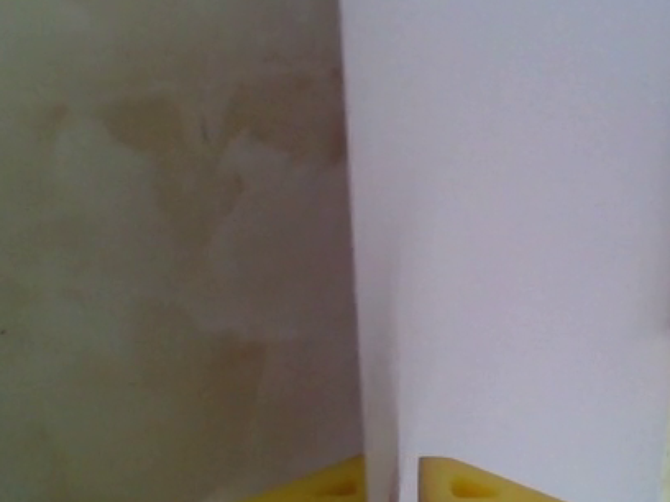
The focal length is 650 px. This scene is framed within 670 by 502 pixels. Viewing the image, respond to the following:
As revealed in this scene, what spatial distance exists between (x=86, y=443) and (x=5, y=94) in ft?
0.146

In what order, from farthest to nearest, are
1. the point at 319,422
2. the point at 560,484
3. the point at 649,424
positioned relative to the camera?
the point at 649,424 > the point at 560,484 > the point at 319,422

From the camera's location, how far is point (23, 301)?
79mm

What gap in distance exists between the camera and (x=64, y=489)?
87 millimetres

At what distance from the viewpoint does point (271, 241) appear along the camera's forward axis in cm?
9.9

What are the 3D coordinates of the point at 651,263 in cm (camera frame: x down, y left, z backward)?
(0.4, -9.5, -18.6)

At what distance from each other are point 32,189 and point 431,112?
2.63 inches

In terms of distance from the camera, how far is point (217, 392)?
9.8 cm

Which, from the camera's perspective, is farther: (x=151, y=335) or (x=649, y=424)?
(x=649, y=424)

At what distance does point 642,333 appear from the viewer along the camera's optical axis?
19.1cm

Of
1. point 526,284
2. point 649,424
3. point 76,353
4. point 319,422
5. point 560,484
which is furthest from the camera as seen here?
point 649,424

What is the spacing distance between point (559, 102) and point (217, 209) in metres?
0.086

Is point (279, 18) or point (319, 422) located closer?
point (279, 18)

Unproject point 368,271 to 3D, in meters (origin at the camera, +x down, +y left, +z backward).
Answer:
(0.004, -0.006, -0.113)

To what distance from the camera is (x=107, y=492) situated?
0.296ft

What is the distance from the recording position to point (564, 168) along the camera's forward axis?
0.146 meters

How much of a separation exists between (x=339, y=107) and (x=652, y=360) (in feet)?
0.507

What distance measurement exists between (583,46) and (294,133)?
3.21 inches

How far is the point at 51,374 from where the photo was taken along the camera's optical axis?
0.271 feet

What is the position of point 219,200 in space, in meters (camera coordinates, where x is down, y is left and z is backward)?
(-0.007, 0.016, -0.092)

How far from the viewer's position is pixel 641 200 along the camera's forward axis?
17.4 cm

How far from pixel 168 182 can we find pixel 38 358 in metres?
0.027
